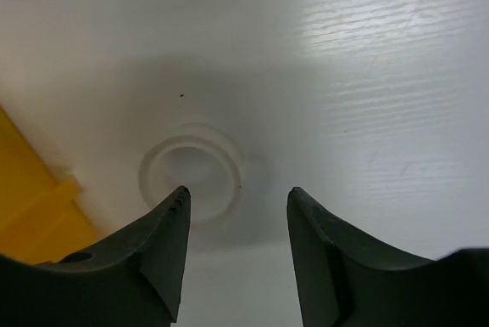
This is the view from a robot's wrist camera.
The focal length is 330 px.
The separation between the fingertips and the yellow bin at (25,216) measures 0.10 m.
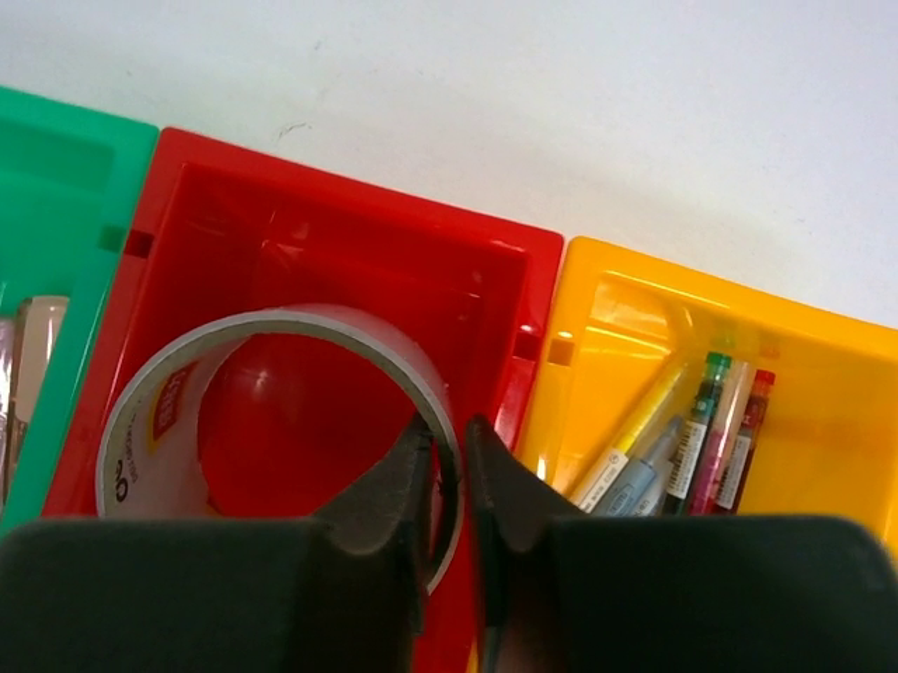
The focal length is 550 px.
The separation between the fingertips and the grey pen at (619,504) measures 0.11 m.
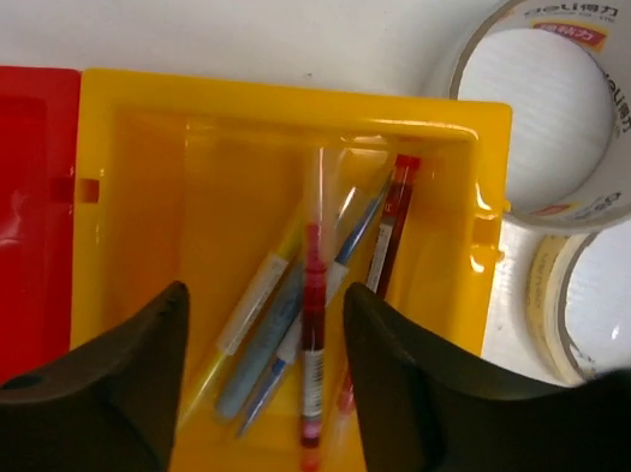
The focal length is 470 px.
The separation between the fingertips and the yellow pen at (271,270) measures 0.05 m.
